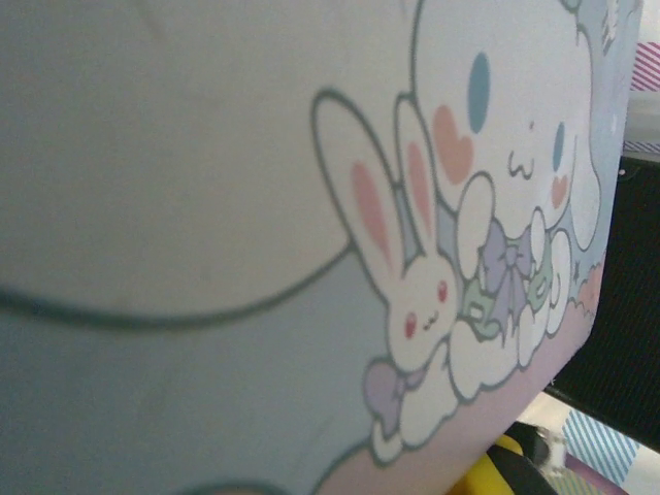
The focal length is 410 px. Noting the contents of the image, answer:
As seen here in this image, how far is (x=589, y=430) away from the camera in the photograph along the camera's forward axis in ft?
1.92

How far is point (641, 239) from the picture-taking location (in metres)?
0.45

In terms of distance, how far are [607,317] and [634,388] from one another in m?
0.08

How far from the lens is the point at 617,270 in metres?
0.46

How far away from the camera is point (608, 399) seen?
0.44 meters

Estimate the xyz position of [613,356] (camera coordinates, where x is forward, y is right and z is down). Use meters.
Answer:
(0.442, 0.319, 0.119)

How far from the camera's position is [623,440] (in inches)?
22.04

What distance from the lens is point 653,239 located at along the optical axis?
0.44 m

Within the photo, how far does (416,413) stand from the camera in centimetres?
4.4

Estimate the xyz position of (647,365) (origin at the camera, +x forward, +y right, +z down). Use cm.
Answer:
(42.3, 34.1, 12.3)

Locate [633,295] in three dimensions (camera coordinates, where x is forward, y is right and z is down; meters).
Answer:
(0.444, 0.343, 0.052)

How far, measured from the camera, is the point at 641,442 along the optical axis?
0.41 m

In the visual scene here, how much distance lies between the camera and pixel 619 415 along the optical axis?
1.404 ft
